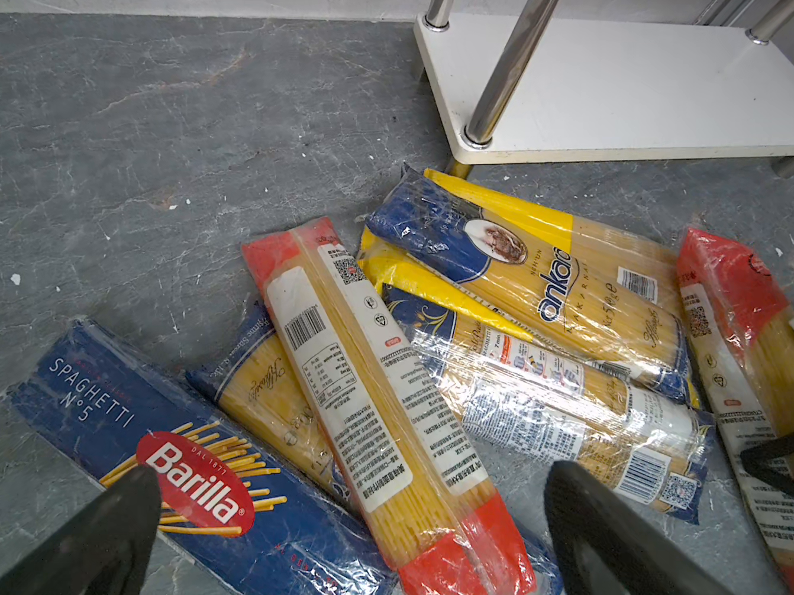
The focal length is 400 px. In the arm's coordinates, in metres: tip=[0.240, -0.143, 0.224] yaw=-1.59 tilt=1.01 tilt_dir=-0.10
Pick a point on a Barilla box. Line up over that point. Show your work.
Barilla box: at (290, 553)
Spot straight below the gripper: (315, 510)
Gap right in the image ≈ -0.014 m
Gap up in the image ≈ -0.020 m
Image right, in the arm's axes = (cos(yaw), sin(yaw)) = (cos(-1.59), sin(-1.59)) = (-0.019, -1.000)
Image up, in the arm's axes = (-sin(yaw), cos(yaw)) = (1.000, -0.019)
Move = gap right * image right + gap up * image up = -0.014 * (-0.019, -1.000) + (-0.020) * (1.000, -0.019) = (-0.020, 0.014) m
Goal = tip + move = (0.240, -0.143) + (-0.020, 0.014) = (0.220, -0.129) m
Length of the move = sqrt((-0.020)^2 + 0.014^2) = 0.024 m
Lined up before the move (within 0.02 m)? 0.024 >= 0.02, so no
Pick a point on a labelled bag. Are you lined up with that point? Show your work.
Labelled bag: at (546, 407)
Spot straight below the gripper: (315, 510)
Gap right in the image ≈ 0.171 m
Gap up in the image ≈ 0.061 m
Image right, in the arm's axes = (cos(yaw), sin(yaw)) = (cos(-1.59), sin(-1.59)) = (-0.019, -1.000)
Image up, in the arm's axes = (-sin(yaw), cos(yaw)) = (1.000, -0.019)
Move = gap right * image right + gap up * image up = 0.171 * (-0.019, -1.000) + 0.061 * (1.000, -0.019) = (0.058, -0.172) m
Goal = tip + move = (0.240, -0.143) + (0.058, -0.172) = (0.298, -0.315) m
Length of the move = sqrt(0.058^2 + (-0.172)^2) = 0.182 m
Lined up (within 0.02 m)? 0.182 >= 0.02, so no
